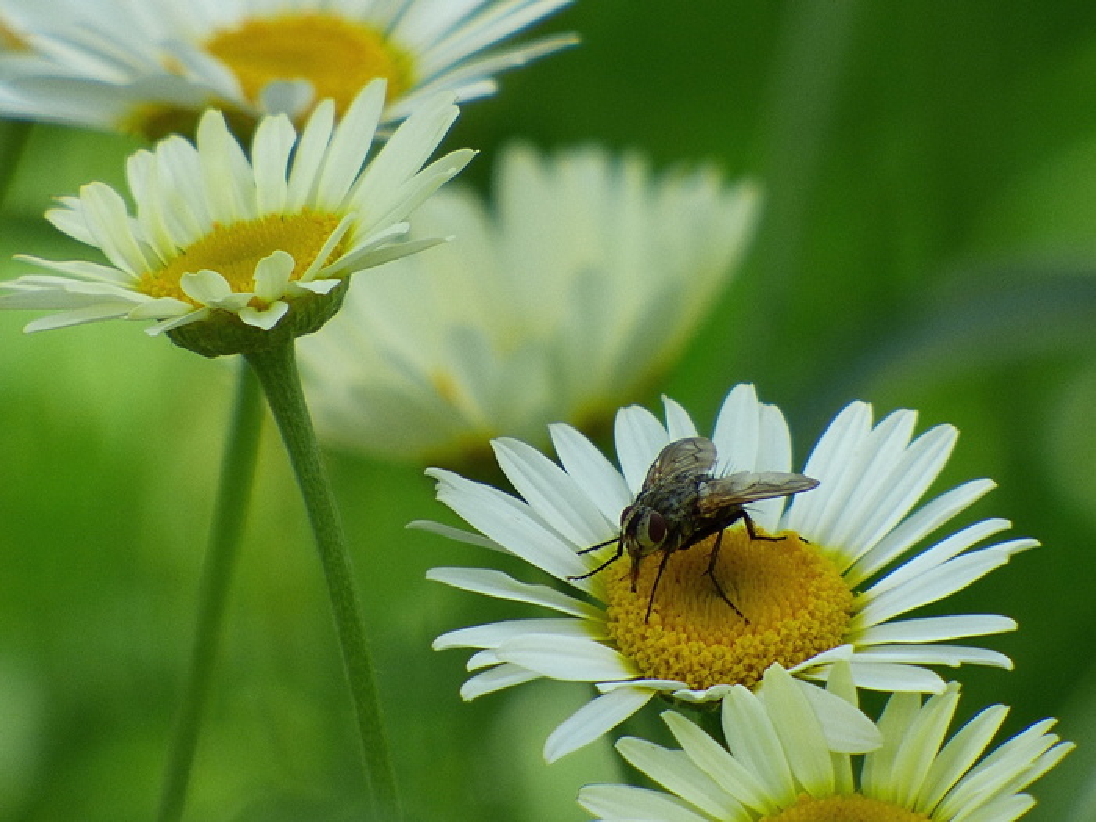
Query: Depth of the insect from the viewer?
Result: The camera depth at the insect is 14.0 cm.
Query: How far is the white daisy in foreground located at 760,578 from where the picture was taken?
Result: The camera is separated from the white daisy in foreground located at 760,578 by 13.4 cm.
Query: Pick the larger object: the yellow pollen disc located at 711,625 or the white daisy in foreground located at 760,578.
Result: Taking the yellow pollen disc located at 711,625 and the white daisy in foreground located at 760,578 at their real sizes, the bigger is the white daisy in foreground.
Query: Find the distance between the green stem located at 331,561 and the camera.
Result: The green stem located at 331,561 appears at a camera distance of 12.5 cm.
Query: Need depth of the yellow pollen disc located at 711,625 from the camera.
Result: Along the camera's viewing axis, the yellow pollen disc located at 711,625 is 13.2 cm out.
Query: The white daisy in foreground located at 760,578 to the yellow pollen disc located at 711,625, how far?
Result: The Euclidean distance from the white daisy in foreground located at 760,578 to the yellow pollen disc located at 711,625 measures 0.4 cm.
